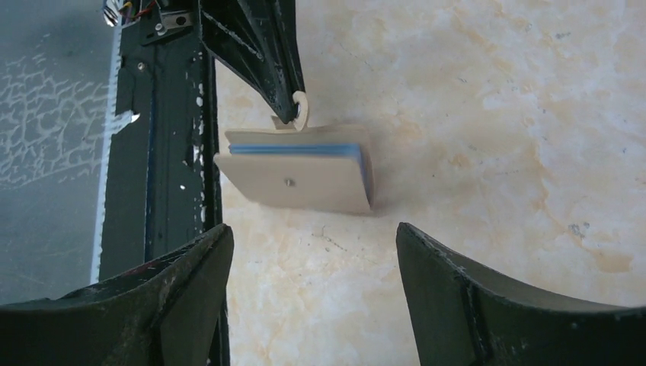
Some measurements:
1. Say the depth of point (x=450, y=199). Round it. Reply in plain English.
About 25 centimetres.
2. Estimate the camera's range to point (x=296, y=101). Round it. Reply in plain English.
Its depth is about 18 centimetres.
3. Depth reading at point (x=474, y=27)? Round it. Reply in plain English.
About 28 centimetres from the camera.
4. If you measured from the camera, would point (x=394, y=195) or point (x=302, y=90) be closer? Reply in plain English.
Point (x=302, y=90) sits closer.
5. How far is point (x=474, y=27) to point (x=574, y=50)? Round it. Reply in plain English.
That's roughly 8 centimetres.
